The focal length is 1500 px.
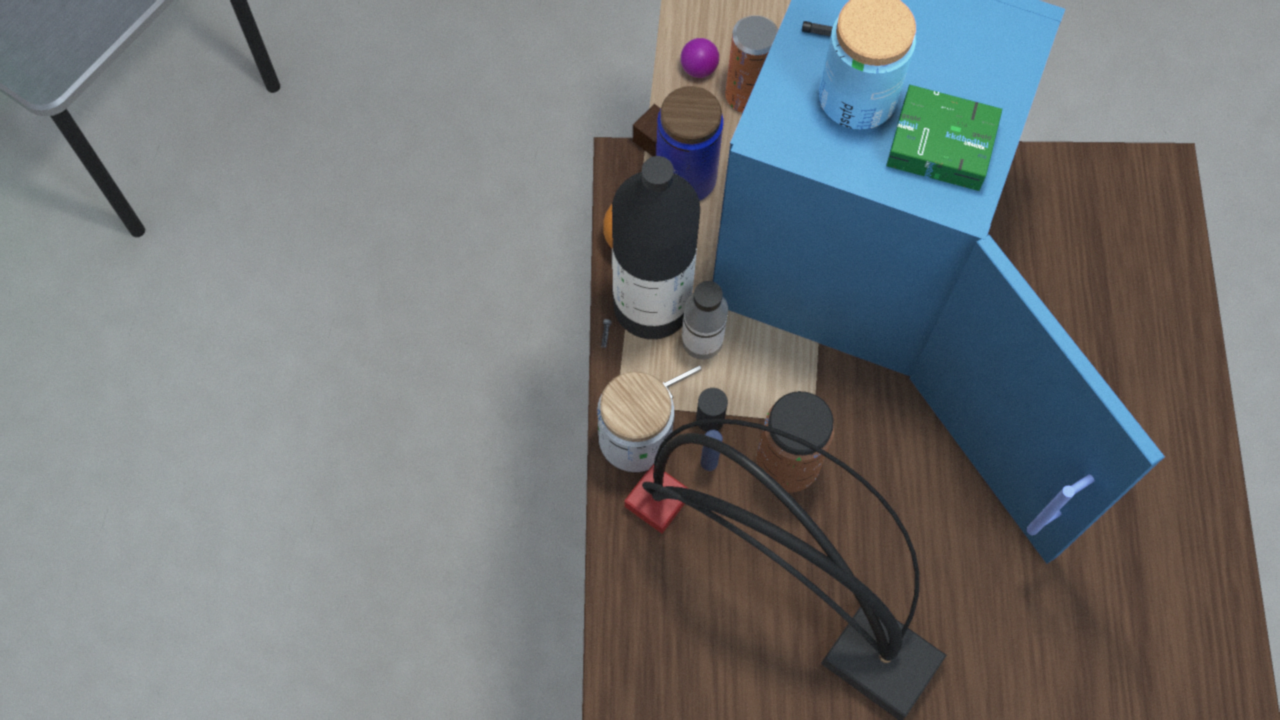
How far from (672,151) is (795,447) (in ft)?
1.206

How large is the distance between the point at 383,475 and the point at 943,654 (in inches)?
51.47

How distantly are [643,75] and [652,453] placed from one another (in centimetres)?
146.9

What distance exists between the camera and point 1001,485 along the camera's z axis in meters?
1.591

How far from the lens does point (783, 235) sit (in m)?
1.489

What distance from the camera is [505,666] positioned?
8.112 feet

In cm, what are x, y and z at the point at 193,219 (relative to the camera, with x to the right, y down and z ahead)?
(-82.5, -25.9, 277.2)

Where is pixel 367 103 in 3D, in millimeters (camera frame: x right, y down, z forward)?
(-520, -490, 2867)

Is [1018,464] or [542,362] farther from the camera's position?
[542,362]

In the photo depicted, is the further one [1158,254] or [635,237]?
[1158,254]

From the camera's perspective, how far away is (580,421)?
2632 mm

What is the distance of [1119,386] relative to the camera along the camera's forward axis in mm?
1672

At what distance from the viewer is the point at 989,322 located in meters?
1.412

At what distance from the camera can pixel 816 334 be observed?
65.67 inches

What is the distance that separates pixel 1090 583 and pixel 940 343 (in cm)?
30.8

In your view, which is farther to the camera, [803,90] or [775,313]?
[775,313]

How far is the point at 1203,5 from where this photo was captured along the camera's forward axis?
2.966m
